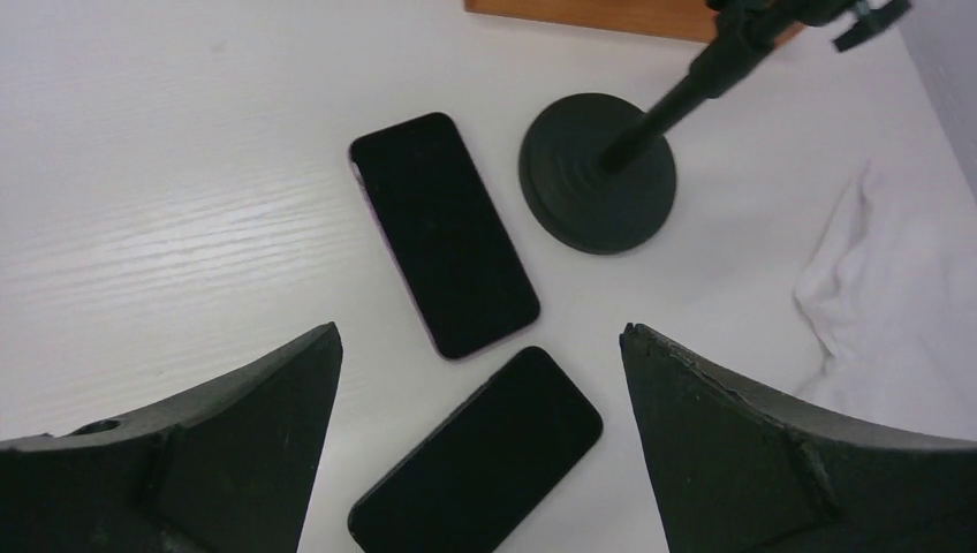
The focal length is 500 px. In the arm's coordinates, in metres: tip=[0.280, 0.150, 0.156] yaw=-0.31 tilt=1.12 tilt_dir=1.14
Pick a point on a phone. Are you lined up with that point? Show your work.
Phone: pixel (449, 242)
Going straight down, the gripper lands at: (419, 361)
Gap right in the picture ≈ 0.014 m
Gap up in the picture ≈ 0.071 m
Picture right, in the arm's axes = (cos(yaw), sin(yaw)) = (cos(-0.31), sin(-0.31)) = (0.952, -0.305)
Picture up, in the arm's axes = (-sin(yaw), cos(yaw)) = (0.305, 0.952)
Move = gap right × picture right + gap up × picture up = 0.014 × (0.952, -0.305) + 0.071 × (0.305, 0.952) = (0.035, 0.063) m
New position = tip + move = (0.280, 0.150) + (0.035, 0.063) = (0.315, 0.213) m
Length of the move = √(0.035² + 0.063²) = 0.072 m
Lined up (within 0.02 m)? 0.072 ≥ 0.02, so no
